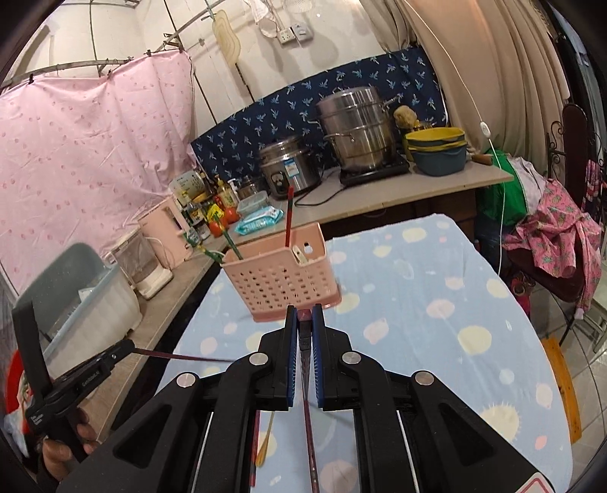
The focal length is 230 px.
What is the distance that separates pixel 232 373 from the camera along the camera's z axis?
0.220 ft

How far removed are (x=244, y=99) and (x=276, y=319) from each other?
4.205 ft

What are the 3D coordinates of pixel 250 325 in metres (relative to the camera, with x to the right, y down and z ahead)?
(-0.111, 0.144, 0.456)

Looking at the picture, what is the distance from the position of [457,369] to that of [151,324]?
677 millimetres

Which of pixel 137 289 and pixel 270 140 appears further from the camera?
pixel 270 140

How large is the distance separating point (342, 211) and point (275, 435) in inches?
24.45

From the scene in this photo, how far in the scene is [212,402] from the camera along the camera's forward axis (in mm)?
61

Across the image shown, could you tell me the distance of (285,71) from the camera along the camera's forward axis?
101.3cm

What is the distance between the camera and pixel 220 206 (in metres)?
1.21

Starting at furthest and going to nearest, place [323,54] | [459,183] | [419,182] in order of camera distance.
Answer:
[323,54], [419,182], [459,183]

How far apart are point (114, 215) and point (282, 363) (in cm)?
103.5

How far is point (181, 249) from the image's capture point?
2.693 ft

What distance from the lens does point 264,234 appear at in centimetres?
80.7

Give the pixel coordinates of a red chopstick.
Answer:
(255, 448)

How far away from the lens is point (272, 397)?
6.3cm

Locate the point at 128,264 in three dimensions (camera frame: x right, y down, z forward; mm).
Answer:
(-646, 35, 682)

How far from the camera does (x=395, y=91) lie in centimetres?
89.9

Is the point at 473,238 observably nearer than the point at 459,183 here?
No
